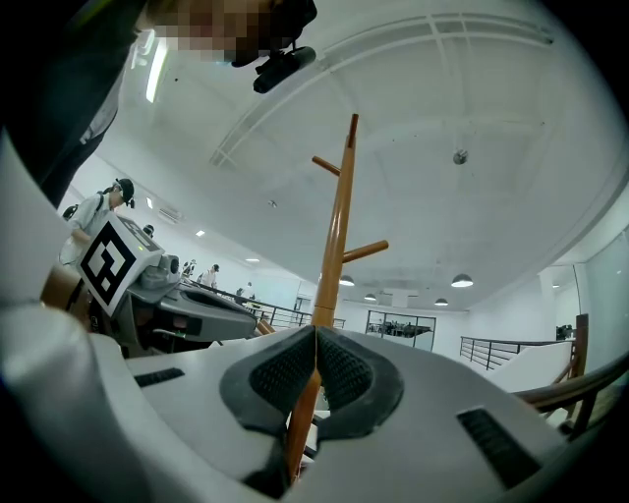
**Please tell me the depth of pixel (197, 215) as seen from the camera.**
357 centimeters

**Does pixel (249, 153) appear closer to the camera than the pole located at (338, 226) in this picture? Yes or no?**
no

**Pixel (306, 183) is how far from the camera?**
286 centimeters

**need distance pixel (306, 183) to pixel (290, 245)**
228 centimeters

